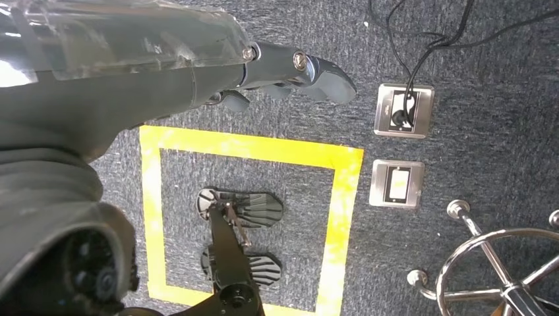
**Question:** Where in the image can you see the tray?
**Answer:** I can't see the tray here.

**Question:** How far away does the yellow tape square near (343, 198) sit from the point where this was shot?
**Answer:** In camera coordinates, the yellow tape square near (343, 198) has a depth of 726 mm.

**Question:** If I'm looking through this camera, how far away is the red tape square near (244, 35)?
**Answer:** No red tape square in view, so I can't say.

